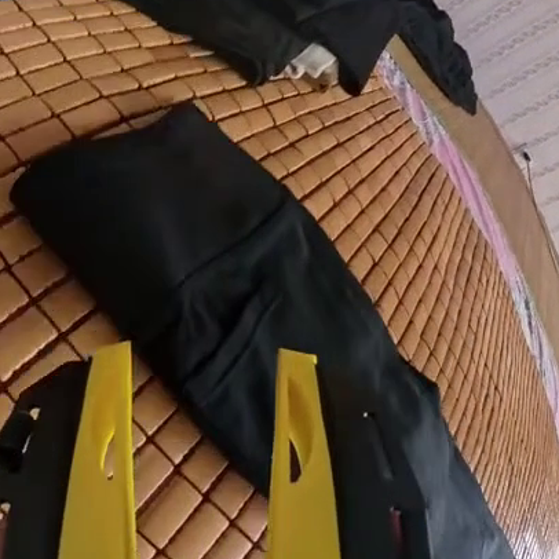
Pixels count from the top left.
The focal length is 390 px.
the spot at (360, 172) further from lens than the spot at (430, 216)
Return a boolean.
false
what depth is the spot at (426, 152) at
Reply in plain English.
About 69 centimeters.
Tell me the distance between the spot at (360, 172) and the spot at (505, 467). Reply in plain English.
Best guess: 50 centimeters.
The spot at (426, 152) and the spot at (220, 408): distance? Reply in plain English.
Close to 64 centimeters.
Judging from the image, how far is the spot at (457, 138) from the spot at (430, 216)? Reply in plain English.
Around 49 centimeters, point to point.
